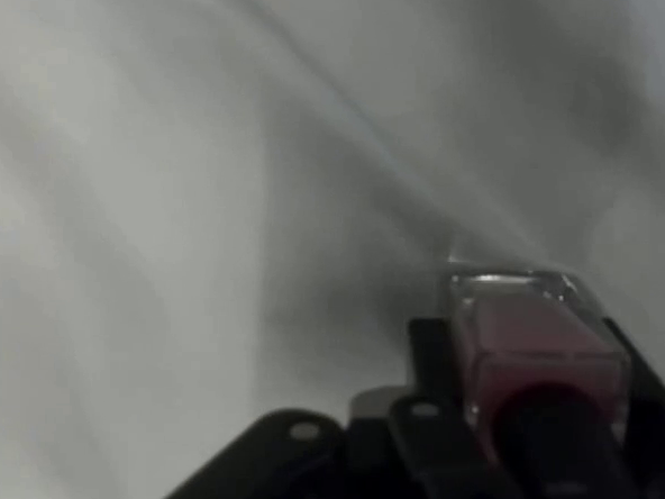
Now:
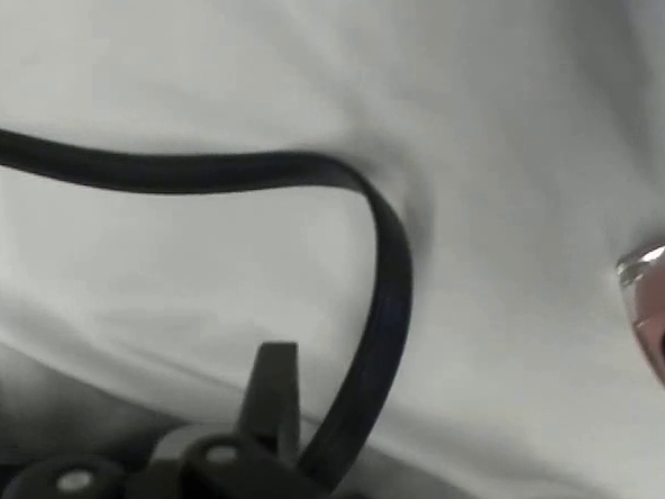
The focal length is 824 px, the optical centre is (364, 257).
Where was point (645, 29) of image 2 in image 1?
[112, 420]
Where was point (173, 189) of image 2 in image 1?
out of view
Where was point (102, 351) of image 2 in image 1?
out of view
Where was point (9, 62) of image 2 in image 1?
out of view
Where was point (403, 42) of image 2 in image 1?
out of view
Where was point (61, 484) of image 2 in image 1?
on the gripper
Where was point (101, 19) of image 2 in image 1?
out of view
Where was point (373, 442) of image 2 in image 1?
out of view
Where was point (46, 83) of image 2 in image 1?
out of view
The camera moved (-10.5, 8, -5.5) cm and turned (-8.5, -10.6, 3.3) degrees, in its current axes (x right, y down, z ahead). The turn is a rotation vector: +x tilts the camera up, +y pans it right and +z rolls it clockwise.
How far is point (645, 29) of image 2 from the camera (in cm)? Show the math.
Same point in image 1: (112, 420)
Lens distortion: small
With the camera's turn undone = (112, 420) rotated by (8.5, 10.6, -3.3) degrees = (280, 301)
Shift in x = 280 − 645 = -365 px
Pixels from centre = 280 − 364 = -84 px
Depth = (focal length × move right − pixels from centre × move ahead) ÷ shift = (824 × (-10.5) − (-84) × (-5.5)) ÷ (-365) = (-8652 − 462) ÷ (-365) = -9114 ÷ (-365) = 25.0 cm
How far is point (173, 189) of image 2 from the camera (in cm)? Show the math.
Same point in image 1: out of view, so can't triangulate
Depth ≈ 29.3 cm
